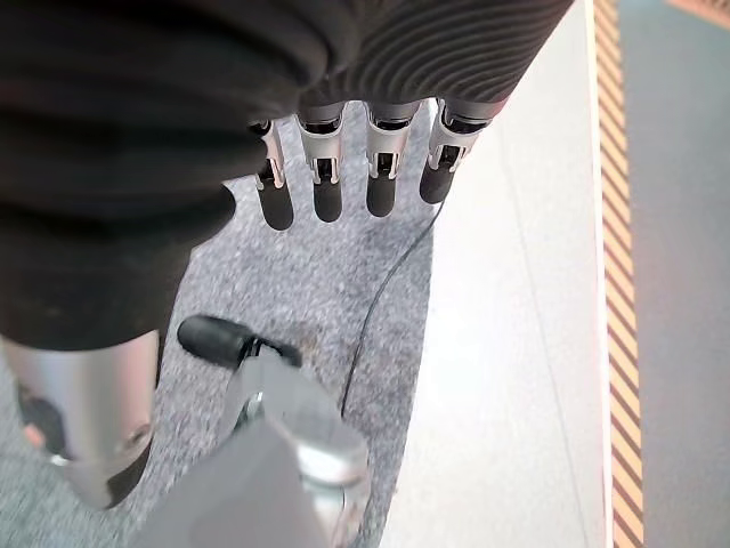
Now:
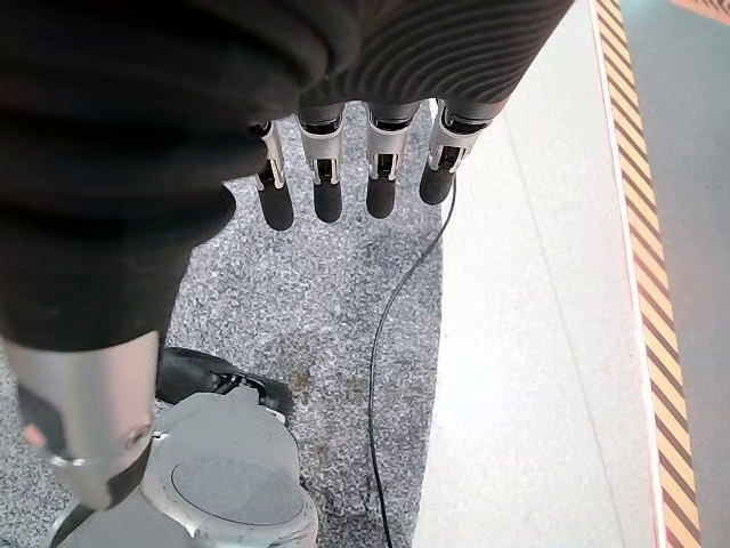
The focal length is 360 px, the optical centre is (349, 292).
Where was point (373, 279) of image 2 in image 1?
[372, 261]
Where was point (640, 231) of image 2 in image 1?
[612, 222]
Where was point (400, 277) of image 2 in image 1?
[396, 260]
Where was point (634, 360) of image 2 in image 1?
[595, 336]
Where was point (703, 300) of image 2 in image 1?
[663, 286]
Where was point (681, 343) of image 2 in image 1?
[639, 323]
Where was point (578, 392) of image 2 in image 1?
[544, 361]
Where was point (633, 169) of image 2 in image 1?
[612, 166]
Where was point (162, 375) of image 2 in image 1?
[197, 336]
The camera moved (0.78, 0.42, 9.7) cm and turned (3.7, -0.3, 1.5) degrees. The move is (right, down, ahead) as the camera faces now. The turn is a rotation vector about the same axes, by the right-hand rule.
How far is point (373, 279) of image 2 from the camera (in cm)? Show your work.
Match in image 1: (372, 261)
Lens distortion: small
Without the rotation = (372, 261) rotated by (-3.7, 0.3, -1.5) degrees = (373, 284)
Shift in y = 284 - 279 = 5 px, too small to triangulate
Depth ≈ 59.5 cm
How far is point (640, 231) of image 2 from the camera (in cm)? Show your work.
Match in image 1: (612, 222)
Lens distortion: small
Without the rotation = (612, 222) rotated by (-3.7, 0.3, -1.5) degrees = (610, 239)
Shift in x = 610 - 640 = -30 px
Pixels from centre = 610 - 349 = 261 px
Depth = (focal length × move right - pixels from centre × move ahead) / shift = (360 × 0.78 - 261 × 9.7) / (-30) = (280.8 - 2531.7) / (-30) = -2250.9 / (-30) = 75.0 cm
